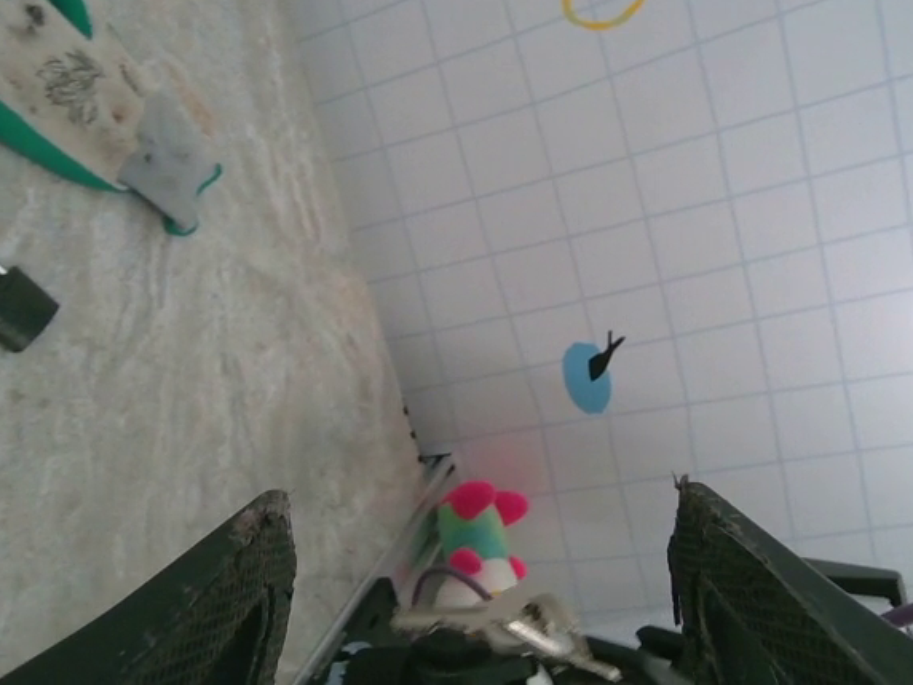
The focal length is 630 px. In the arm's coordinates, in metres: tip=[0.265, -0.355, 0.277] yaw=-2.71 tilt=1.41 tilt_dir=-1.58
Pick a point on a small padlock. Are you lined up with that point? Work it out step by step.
Small padlock: at (13, 308)
Where the gripper would land if lowered vertically: left of the image
Error right in the image ≈ 0.050 m
Error up in the image ≈ 0.140 m
Image right, in the arm's axes = (cos(yaw), sin(yaw)) = (cos(-2.71), sin(-2.71)) = (-0.908, -0.418)
Image up, in the arm's axes = (-sin(yaw), cos(yaw)) = (0.418, -0.908)
Move = error right · image right + error up · image up = 0.050 · (-0.908, -0.418) + 0.140 · (0.418, -0.908) = (0.013, -0.148) m
Target = tip + move = (0.265, -0.355) + (0.013, -0.148) = (0.278, -0.503) m
Distance to move = √(0.013² + (-0.148)²) = 0.149 m
Lined up (within 0.02 m)? 0.149 ≥ 0.02, so no
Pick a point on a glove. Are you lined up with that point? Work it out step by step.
Glove: at (55, 87)
Where the gripper would land if lowered vertically: left of the image
Error right in the image ≈ 0.012 m
Error up in the image ≈ 0.256 m
Image right, in the arm's axes = (cos(yaw), sin(yaw)) = (cos(-2.71), sin(-2.71)) = (-0.908, -0.418)
Image up, in the arm's axes = (-sin(yaw), cos(yaw)) = (0.418, -0.908)
Move = error right · image right + error up · image up = 0.012 · (-0.908, -0.418) + 0.256 · (0.418, -0.908) = (0.096, -0.237) m
Target = tip + move = (0.265, -0.355) + (0.096, -0.237) = (0.361, -0.592) m
Distance to move = √(0.096² + (-0.237)²) = 0.256 m
Lined up (within 0.02 m)? 0.256 ≥ 0.02, so no
